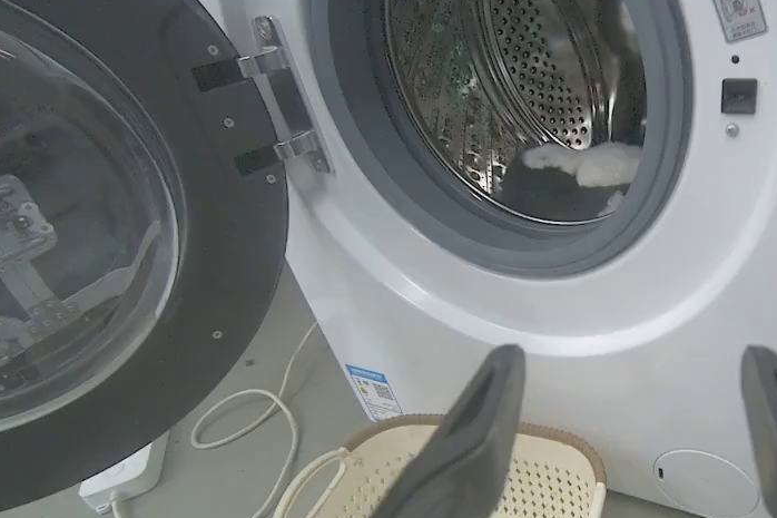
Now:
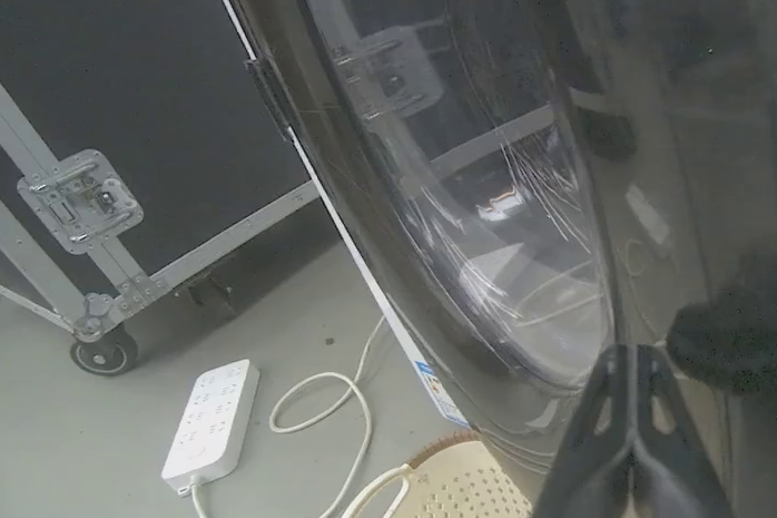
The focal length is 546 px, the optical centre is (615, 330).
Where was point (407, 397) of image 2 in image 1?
[332, 407]
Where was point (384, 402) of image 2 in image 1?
[309, 414]
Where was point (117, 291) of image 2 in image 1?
[27, 315]
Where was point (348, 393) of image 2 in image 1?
[273, 408]
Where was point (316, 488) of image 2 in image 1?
[244, 494]
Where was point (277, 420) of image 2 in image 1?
[199, 437]
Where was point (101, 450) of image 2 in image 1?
hidden
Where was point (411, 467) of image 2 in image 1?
[347, 450]
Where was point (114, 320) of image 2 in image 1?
[22, 344]
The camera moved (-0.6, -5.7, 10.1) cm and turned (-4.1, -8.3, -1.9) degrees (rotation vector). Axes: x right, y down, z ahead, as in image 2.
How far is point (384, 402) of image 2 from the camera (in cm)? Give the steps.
Match in image 1: (309, 414)
Lens distortion: small
Corrected for the turn = (309, 414) rotated by (4.1, 8.3, 1.9) degrees = (406, 362)
Shift in y = 362 - 402 = -40 px
Pixels from centre = 362 - 330 = 32 px
Depth = (focal length * move down - pixels from centre * move ahead) / shift = (546 * (-5.7) - 32 * 10.1) / (-40) = (-3112.2 - 323.2) / (-40) = -3435.4 / (-40) = 85.9 cm
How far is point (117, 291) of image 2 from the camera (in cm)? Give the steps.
Match in image 1: (27, 315)
Lens distortion: too large to triangulate
Depth by eye ≈ 87.9 cm
